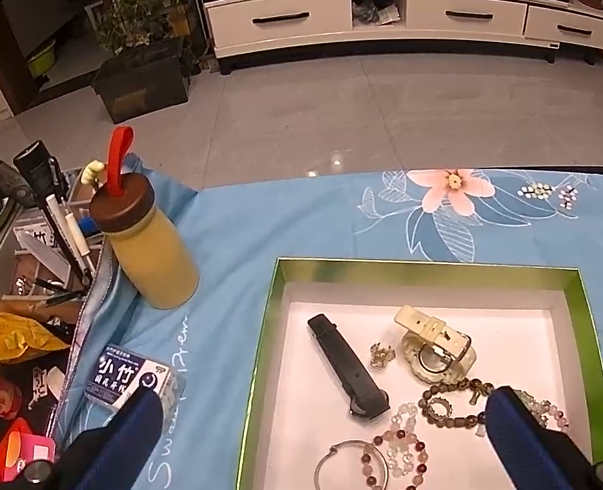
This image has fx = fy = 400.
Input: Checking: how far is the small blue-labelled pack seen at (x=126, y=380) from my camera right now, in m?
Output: 0.320
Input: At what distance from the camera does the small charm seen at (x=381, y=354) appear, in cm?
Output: 33.0
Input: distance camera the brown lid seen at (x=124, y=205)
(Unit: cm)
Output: 30.9
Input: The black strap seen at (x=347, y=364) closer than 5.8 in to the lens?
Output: No.
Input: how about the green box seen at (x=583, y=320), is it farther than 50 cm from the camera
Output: No.
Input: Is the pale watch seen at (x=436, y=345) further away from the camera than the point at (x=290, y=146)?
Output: No.
